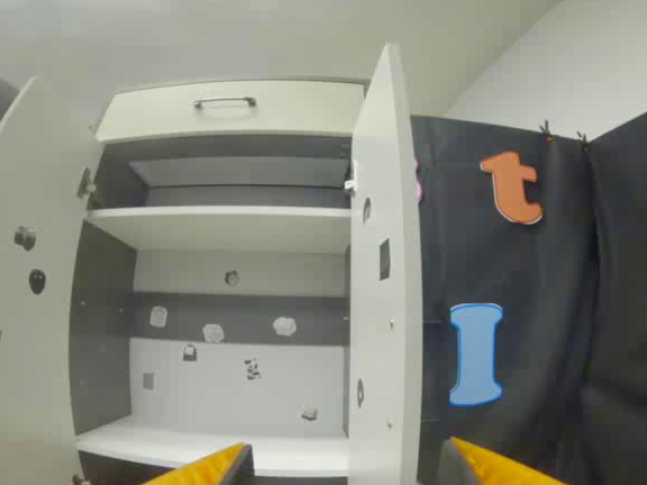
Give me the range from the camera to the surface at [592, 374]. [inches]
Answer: 31.7
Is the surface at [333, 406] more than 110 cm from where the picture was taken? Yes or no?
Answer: No.
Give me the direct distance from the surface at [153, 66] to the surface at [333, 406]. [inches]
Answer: 98.6
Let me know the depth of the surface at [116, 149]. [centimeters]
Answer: 61.6
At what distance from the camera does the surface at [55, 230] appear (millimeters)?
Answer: 445
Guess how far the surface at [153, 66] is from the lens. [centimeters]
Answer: 197.6
